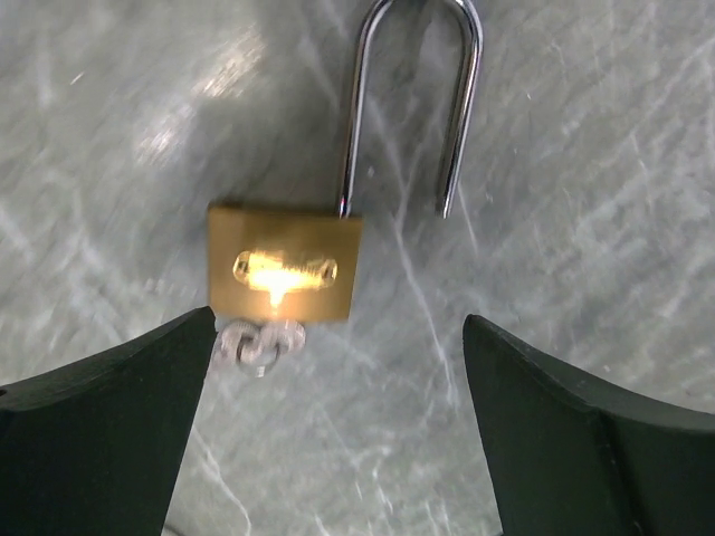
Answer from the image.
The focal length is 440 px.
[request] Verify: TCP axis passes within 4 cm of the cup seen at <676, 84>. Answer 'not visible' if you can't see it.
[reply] not visible
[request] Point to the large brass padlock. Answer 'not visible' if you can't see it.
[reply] <285, 264>
